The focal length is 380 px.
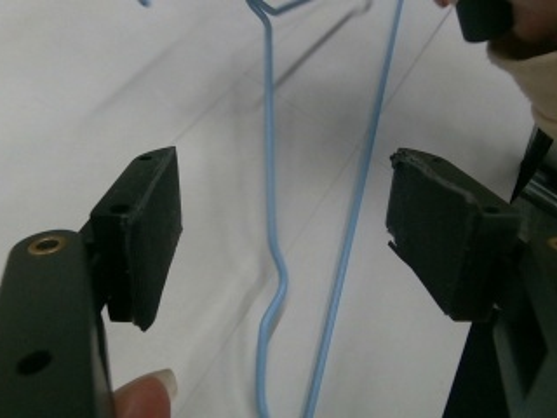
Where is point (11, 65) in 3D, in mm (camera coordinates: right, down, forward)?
(-161, -87, 217)

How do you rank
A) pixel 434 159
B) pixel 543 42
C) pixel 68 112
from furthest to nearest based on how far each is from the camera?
pixel 68 112 → pixel 543 42 → pixel 434 159

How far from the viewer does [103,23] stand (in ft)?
0.818

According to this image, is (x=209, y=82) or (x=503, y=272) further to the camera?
(x=209, y=82)

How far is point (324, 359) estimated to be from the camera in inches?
7.35

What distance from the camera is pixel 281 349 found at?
184 millimetres

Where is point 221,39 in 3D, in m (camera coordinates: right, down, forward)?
(-0.041, -0.123, 0.270)

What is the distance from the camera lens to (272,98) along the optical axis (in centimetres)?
25.6

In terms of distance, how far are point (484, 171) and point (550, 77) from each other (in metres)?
0.103

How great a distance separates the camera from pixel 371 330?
0.656 ft

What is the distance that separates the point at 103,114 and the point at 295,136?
0.387ft

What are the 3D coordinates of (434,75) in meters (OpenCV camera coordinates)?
(0.124, -0.106, 0.306)

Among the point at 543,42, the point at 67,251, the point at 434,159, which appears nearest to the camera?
the point at 67,251

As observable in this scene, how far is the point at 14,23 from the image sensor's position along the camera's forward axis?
0.231m

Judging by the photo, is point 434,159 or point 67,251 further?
point 434,159

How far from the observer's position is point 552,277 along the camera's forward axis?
6.6cm

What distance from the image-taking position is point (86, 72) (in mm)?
228

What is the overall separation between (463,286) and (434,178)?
0.026m

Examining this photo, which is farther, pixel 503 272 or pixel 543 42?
pixel 543 42

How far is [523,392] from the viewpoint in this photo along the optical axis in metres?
0.066

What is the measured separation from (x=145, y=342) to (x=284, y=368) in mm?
67

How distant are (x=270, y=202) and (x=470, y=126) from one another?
0.576 feet
